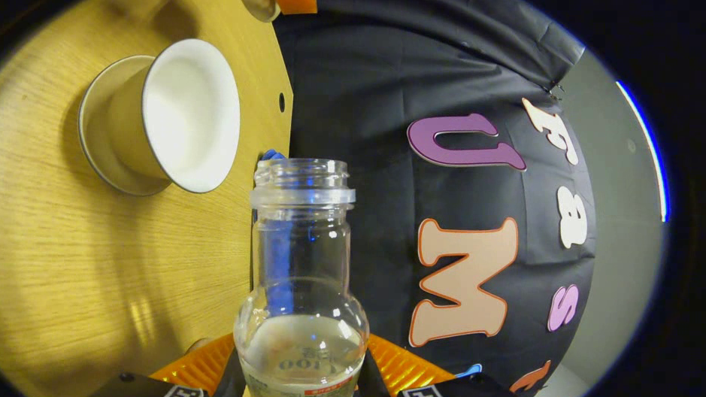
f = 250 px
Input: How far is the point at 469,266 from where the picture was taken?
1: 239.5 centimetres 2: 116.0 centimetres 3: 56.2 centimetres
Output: 3
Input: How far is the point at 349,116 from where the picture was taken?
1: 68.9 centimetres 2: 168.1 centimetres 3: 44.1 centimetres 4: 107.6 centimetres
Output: 1
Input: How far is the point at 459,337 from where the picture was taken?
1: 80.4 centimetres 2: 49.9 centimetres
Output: 2
